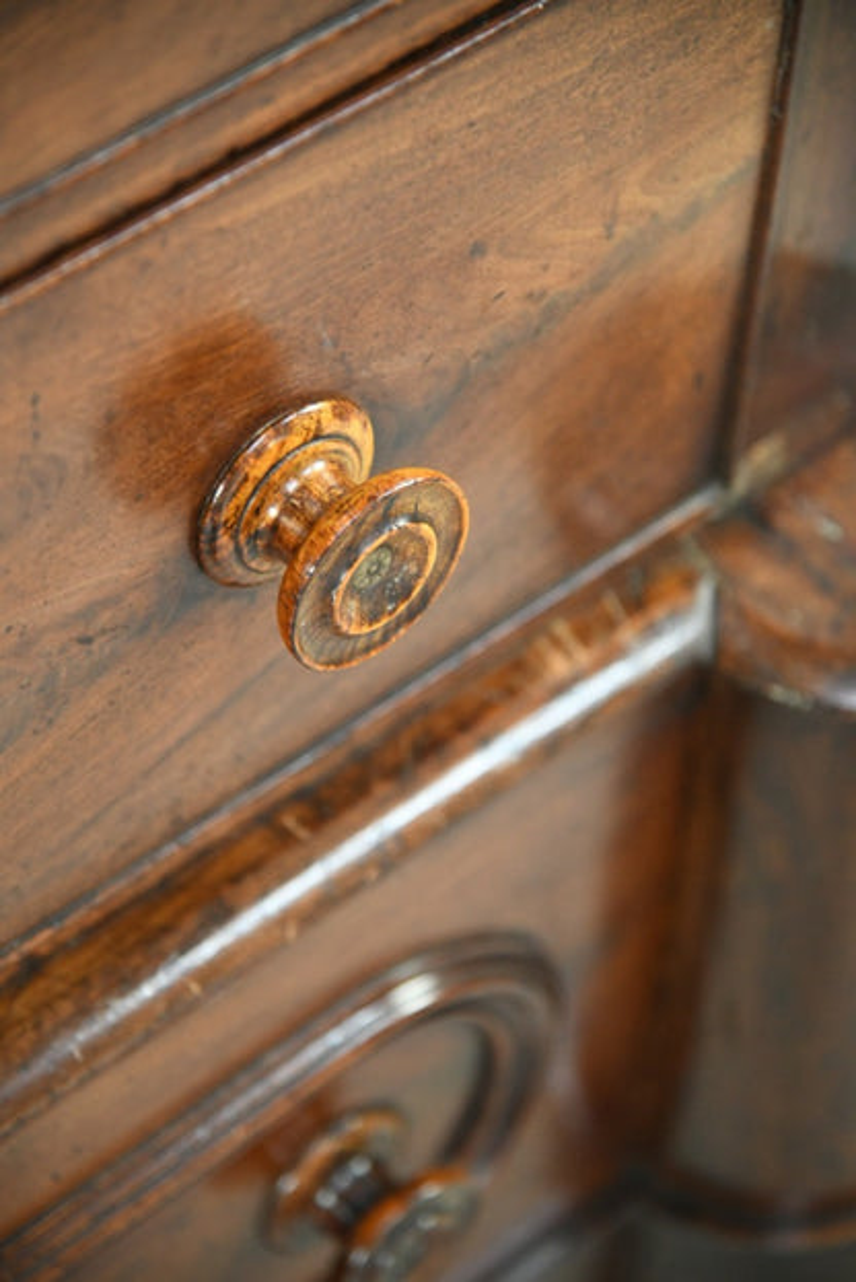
Width of the turned wooden knob near (332, 531) please. Use inches. Roughly is fine.

2

How far away does the knob base disc near (270, 472) sit from the point where this was shot (inches)? Roughly is fine.

16

Need depth of the turned wooden knob near (332, 531) from the camera. Use inches. Roughly is fine.

15

